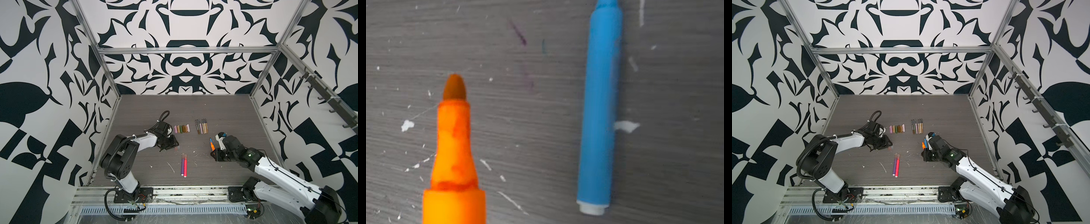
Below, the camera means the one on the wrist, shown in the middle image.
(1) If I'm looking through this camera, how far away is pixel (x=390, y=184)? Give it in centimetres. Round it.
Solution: 19 cm.
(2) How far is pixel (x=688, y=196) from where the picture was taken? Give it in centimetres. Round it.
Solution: 17 cm.
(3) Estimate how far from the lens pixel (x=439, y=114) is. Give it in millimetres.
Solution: 64 mm.
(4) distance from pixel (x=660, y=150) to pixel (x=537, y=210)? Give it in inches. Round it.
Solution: 3 in.
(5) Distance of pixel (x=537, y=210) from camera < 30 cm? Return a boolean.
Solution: True
